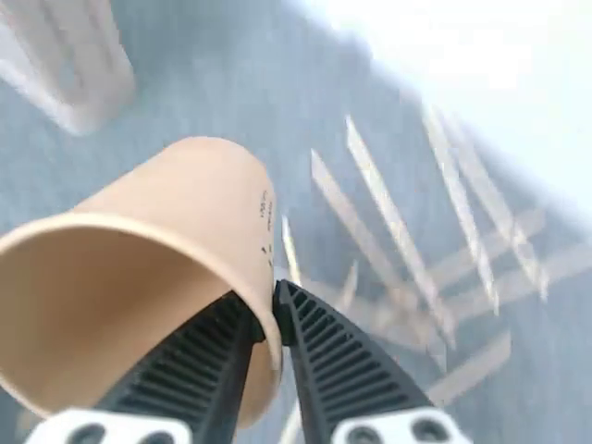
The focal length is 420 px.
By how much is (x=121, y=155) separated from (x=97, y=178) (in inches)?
1.00

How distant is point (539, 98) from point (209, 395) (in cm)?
36.7

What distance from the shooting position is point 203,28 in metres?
0.38

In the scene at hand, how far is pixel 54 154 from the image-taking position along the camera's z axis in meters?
0.33

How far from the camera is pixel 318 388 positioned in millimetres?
87

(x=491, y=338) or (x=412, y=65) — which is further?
(x=412, y=65)

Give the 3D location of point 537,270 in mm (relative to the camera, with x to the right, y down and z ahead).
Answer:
(211, 44, 380)

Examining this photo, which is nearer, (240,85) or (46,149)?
(46,149)

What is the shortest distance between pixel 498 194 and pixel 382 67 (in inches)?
6.50

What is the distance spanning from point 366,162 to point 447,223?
0.298 feet

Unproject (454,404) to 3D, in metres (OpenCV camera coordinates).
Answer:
(0.118, 0.144, 0.332)

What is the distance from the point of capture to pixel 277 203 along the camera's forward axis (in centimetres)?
35.2

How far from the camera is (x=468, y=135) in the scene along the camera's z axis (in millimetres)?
404

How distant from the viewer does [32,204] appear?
1.028 feet

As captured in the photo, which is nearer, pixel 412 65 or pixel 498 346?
pixel 498 346

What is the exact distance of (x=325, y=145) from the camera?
374mm

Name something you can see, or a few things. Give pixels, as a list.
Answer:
- brown paper cup (140, 278)

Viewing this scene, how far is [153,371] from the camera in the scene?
0.09 m
